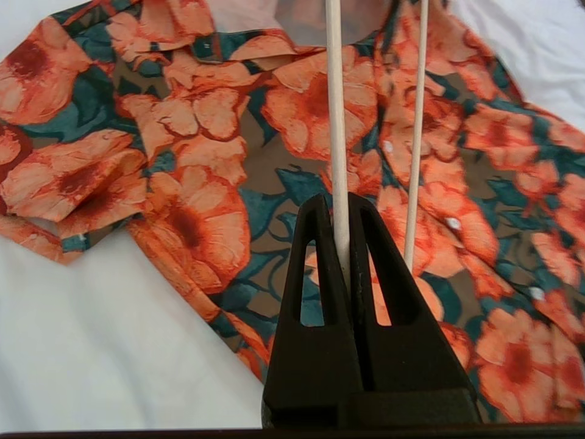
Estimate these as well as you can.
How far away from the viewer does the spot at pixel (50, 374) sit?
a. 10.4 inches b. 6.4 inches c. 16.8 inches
a.

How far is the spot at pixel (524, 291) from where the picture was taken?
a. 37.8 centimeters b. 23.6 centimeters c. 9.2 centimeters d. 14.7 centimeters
a.

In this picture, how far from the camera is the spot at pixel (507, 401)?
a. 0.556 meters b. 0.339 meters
b.

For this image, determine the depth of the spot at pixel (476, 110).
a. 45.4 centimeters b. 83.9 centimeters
a.

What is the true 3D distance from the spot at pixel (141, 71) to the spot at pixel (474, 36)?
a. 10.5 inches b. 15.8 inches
b.

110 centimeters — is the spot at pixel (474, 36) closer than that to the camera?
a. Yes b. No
a.

